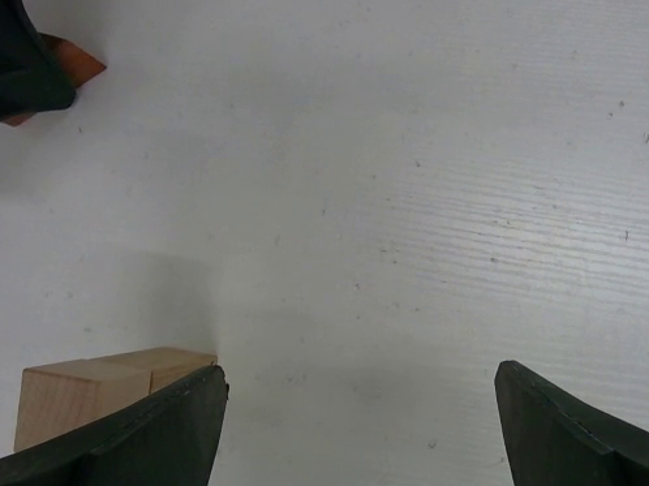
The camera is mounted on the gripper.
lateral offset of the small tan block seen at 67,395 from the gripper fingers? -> left 9.6 centimetres
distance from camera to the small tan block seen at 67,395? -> about 16.6 centimetres
